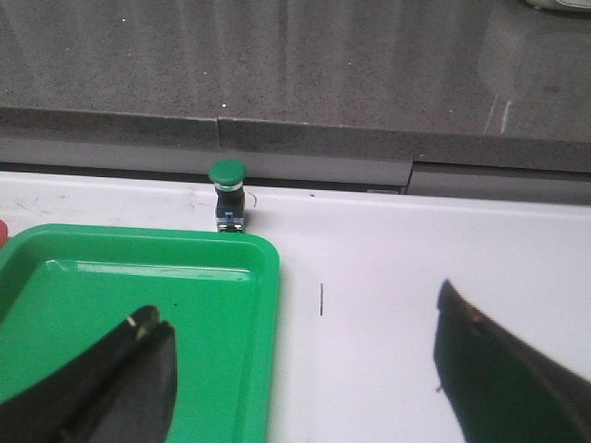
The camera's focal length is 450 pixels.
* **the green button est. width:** 4 cm.
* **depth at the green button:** 46 cm.
